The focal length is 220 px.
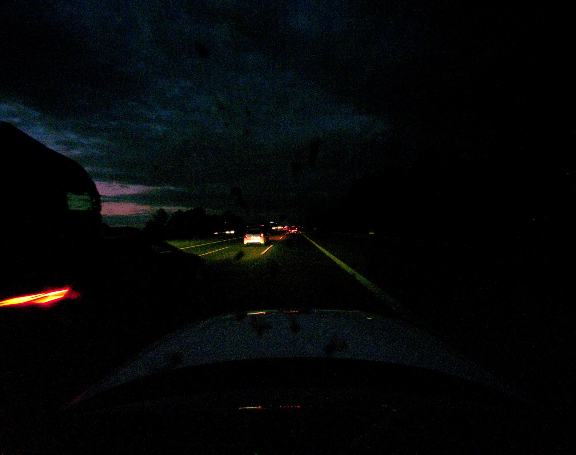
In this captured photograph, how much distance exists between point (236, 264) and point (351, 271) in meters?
4.82

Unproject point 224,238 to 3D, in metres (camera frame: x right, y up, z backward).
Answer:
(-9.48, -1.68, -30.28)

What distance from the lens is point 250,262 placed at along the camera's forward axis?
9.67 m

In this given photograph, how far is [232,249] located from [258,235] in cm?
216

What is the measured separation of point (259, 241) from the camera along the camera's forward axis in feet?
53.7

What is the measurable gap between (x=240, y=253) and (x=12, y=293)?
37.4ft

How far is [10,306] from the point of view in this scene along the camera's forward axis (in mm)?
1854

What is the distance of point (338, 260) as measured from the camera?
32.0ft

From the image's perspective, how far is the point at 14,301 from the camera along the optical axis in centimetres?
191

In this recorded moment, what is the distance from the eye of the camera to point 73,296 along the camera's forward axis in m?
2.36

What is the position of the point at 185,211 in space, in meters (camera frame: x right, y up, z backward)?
(-33.18, 4.64, -67.35)

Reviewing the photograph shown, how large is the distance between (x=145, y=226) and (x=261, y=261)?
51675 mm

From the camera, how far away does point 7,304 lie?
1.82 meters

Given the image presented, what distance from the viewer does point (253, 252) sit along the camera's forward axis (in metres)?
13.7

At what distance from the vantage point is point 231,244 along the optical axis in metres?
21.1

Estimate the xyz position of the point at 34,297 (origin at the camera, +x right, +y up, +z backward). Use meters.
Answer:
(-2.45, -0.67, -2.05)
